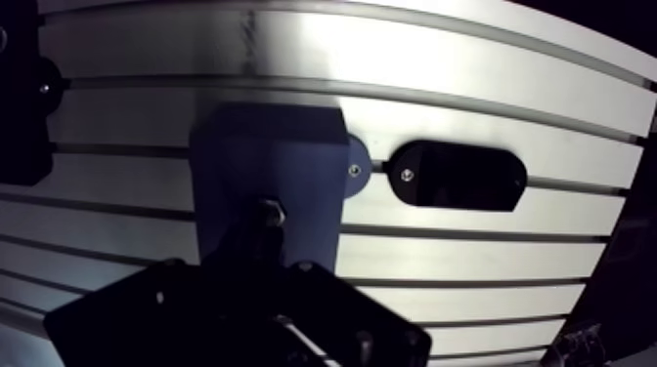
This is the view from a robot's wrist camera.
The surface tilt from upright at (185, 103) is 90°.
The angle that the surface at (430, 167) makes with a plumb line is 71°.
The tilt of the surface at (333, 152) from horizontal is 3°.
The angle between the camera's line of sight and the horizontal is 64°.
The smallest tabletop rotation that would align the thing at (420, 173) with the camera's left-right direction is 0°.
